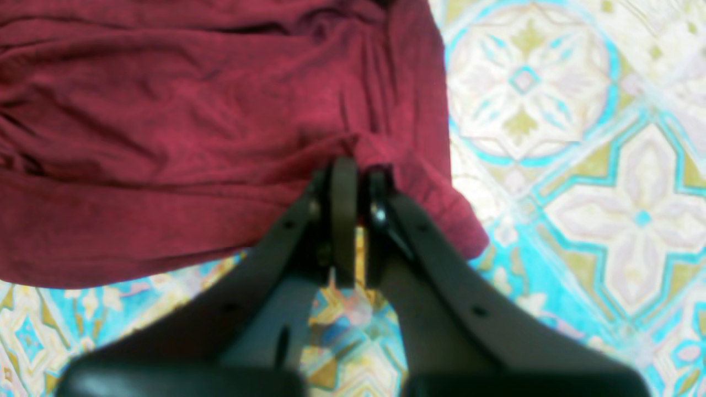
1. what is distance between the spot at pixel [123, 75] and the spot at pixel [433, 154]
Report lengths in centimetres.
about 17.4 centimetres
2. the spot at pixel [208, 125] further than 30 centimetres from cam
no
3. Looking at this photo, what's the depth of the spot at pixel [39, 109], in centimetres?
about 17.2 centimetres
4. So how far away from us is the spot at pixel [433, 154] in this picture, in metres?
about 0.154 metres
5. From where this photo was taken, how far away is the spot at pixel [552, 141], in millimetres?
about 152 millimetres
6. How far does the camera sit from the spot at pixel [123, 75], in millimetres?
about 166 millimetres
